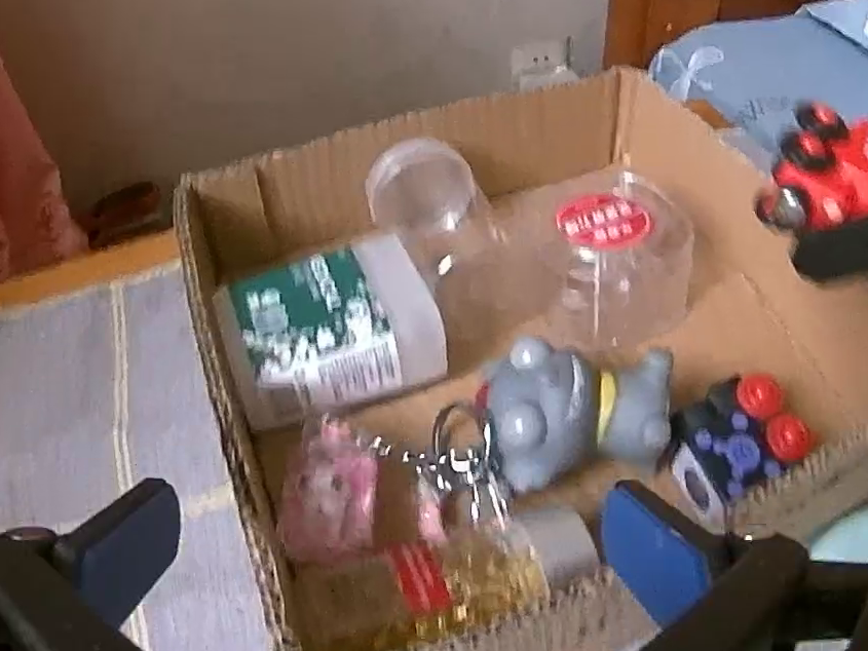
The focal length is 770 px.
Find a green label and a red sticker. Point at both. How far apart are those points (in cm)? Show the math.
Green label: pixel (330, 330), depth ≈ 29.0 cm
Red sticker: pixel (603, 220), depth ≈ 32.7 cm
Offset across the image ≈ 12.6 cm
Depth offset = 32.7 - 29.0 = 3.7 cm
Total distance = √(offset across the image² + depth offset²) = √(12.6² + 3.7²) = 13.1 cm
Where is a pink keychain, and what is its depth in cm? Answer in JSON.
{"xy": [330, 484], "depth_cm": 26.3}
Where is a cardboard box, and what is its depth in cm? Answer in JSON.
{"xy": [219, 340], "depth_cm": 28.7}
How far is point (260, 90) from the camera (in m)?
0.911
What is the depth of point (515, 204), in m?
0.413
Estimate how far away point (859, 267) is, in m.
0.175
